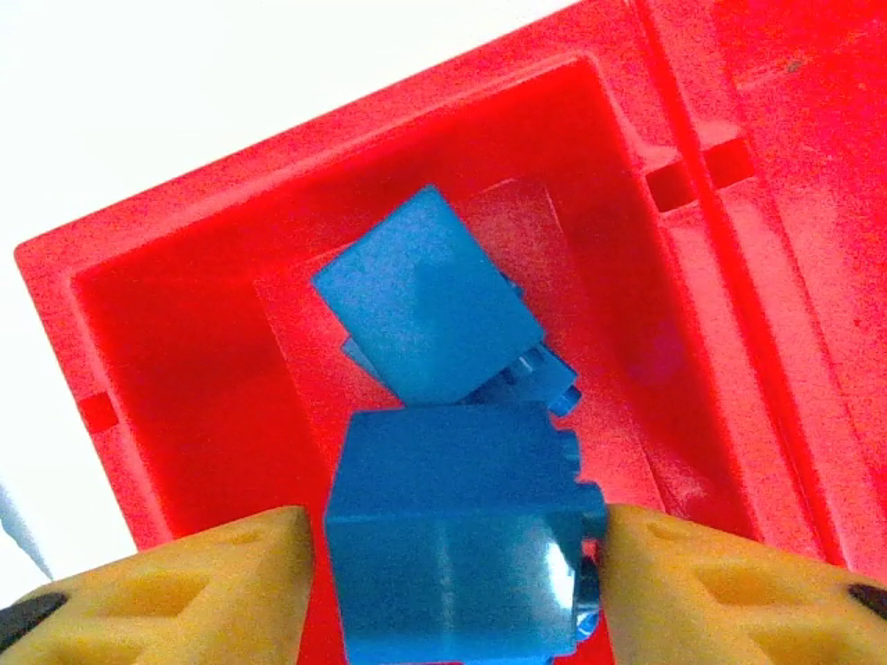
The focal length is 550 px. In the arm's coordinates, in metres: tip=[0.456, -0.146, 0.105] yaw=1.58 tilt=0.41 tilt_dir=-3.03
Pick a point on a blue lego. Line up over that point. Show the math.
Blue lego: at (464, 534)
Going straight down, the gripper lands at: (453, 534)
Gap right in the image ≈ 0.002 m
Gap up in the image ≈ 0.005 m
Image right, in the arm's axes = (cos(yaw), sin(yaw)) = (cos(1.58), sin(1.58)) = (-0.009, 1.000)
Image up, in the arm's axes = (-sin(yaw), cos(yaw)) = (-1.000, -0.009)
Move = gap right · image right + gap up · image up = 0.002 · (-0.009, 1.000) + 0.005 · (-1.000, -0.009) = (-0.005, 0.002) m
Goal = tip + move = (0.456, -0.146) + (-0.005, 0.002) = (0.451, -0.144) m
Distance to move = √((-0.005)² + 0.002²) = 0.005 m
Lined up to begin with (within 0.02 m)? 0.005 < 0.02, so yes
